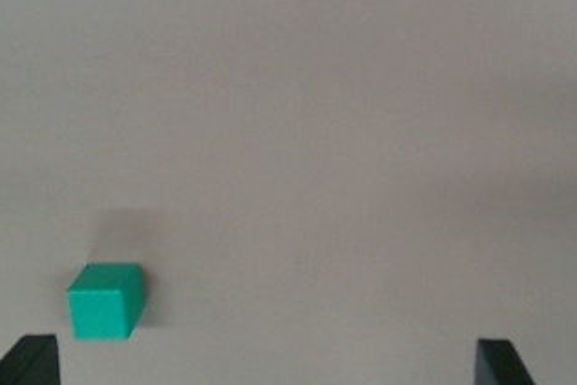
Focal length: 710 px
Range to the green cube in centimeters?
=> 59.2cm
I'd like to know the width of the green cube. (in centimeters)
=> 6.4cm
